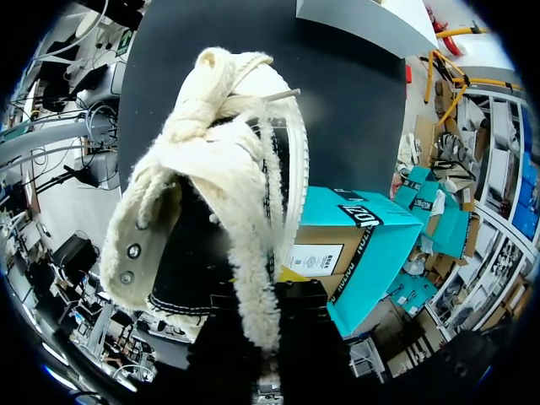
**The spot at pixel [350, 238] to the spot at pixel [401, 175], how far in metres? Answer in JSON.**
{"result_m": 1.06}

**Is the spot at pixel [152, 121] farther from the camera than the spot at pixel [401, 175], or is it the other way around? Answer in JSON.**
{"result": "spot at pixel [401, 175]"}

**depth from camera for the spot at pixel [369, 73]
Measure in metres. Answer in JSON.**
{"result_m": 0.28}

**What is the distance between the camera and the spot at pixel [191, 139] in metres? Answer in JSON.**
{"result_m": 0.07}

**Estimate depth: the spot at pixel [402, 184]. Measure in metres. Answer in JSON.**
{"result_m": 1.06}

